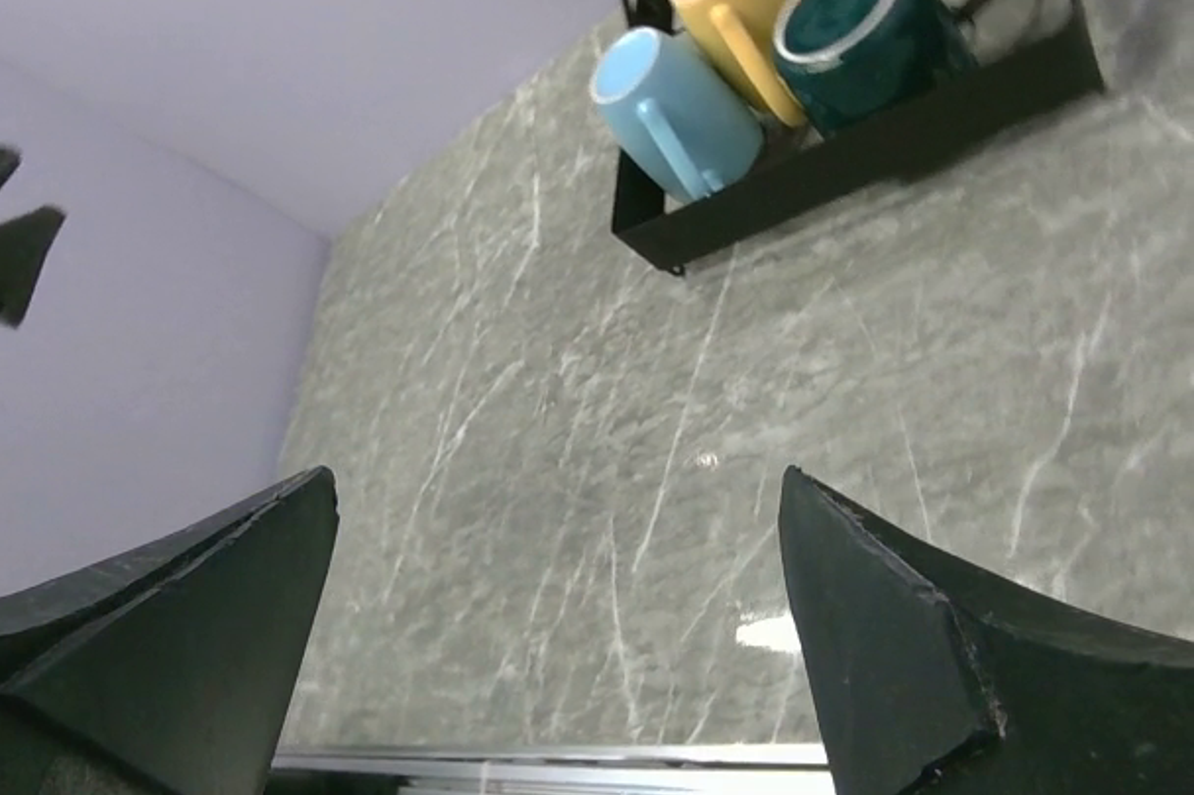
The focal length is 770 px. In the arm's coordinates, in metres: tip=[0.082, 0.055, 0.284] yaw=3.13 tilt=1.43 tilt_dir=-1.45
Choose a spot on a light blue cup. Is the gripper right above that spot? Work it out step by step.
Light blue cup: at (676, 118)
Going straight down, the gripper lands at: (1047, 665)
Gap right in the image ≈ -0.102 m
Gap up in the image ≈ 0.335 m
Image right, in the arm's axes = (cos(yaw), sin(yaw)) = (cos(3.13), sin(3.13)) = (-1.000, 0.012)
Image up, in the arm's axes = (-sin(yaw), cos(yaw)) = (-0.012, -1.000)
Move = gap right * image right + gap up * image up = -0.102 * (-1.000, 0.012) + 0.335 * (-0.012, -1.000) = (0.098, -0.336) m
Goal = tip + move = (0.082, 0.055) + (0.098, -0.336) = (0.180, -0.281) m
Length of the move = sqrt(0.098^2 + (-0.336)^2) = 0.350 m
Lined up (within 0.02 m)? 0.350 >= 0.02, so no
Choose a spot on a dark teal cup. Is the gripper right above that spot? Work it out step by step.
Dark teal cup: at (868, 36)
Going straight down, the gripper lands at: (1047, 665)
Gap right in the image ≈ 0.027 m (measured parallel to the ground, though from here the point appears left of the landing spot)
Gap up in the image ≈ 0.281 m
Image right, in the arm's axes = (cos(yaw), sin(yaw)) = (cos(3.13), sin(3.13)) = (-1.000, 0.012)
Image up, in the arm's axes = (-sin(yaw), cos(yaw)) = (-0.012, -1.000)
Move = gap right * image right + gap up * image up = 0.027 * (-1.000, 0.012) + 0.281 * (-0.012, -1.000) = (-0.030, -0.281) m
Goal = tip + move = (0.082, 0.055) + (-0.030, -0.281) = (0.052, -0.226) m
Length of the move = sqrt((-0.030)^2 + (-0.281)^2) = 0.283 m
Lined up (within 0.02 m)? 0.283 >= 0.02, so no
